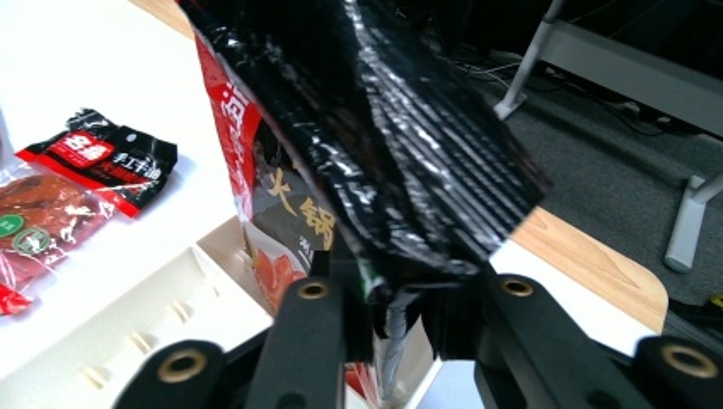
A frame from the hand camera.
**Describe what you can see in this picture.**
Your gripper is at a black and red food bag above a cream container on a white table, with another food packet lying to the left.

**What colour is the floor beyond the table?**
Dark grey

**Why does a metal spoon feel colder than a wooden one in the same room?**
Metal conducts heat away from your hand faster than wood does.

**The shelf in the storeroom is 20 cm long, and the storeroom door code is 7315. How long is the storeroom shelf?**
20 cm

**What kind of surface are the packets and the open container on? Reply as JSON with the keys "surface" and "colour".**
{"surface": "table", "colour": "white"}

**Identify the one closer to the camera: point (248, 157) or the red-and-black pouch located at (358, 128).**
the red-and-black pouch located at (358, 128)

